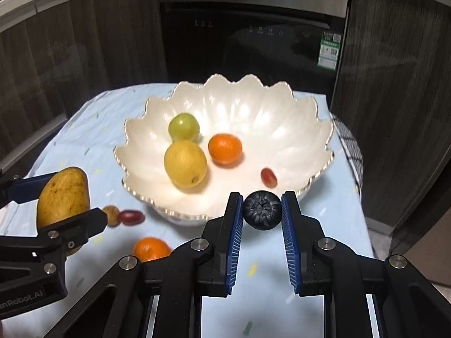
If you index the photo as a matrix with rows counted from the top, does the blueberry sit in an earlier row than the small orange located at (224,146)?
=> no
Would a stick that only spans the distance from the camera to the small orange located at (224,146) be long enough to touch the blueberry from the camera?
=> yes
